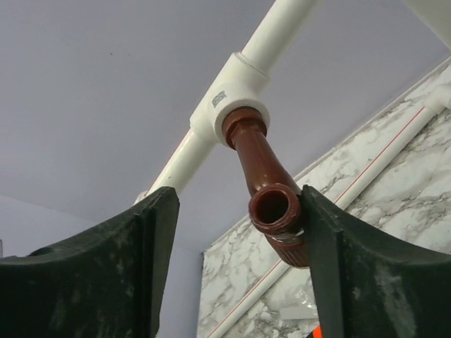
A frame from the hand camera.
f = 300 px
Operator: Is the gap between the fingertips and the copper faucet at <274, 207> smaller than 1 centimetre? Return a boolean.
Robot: False
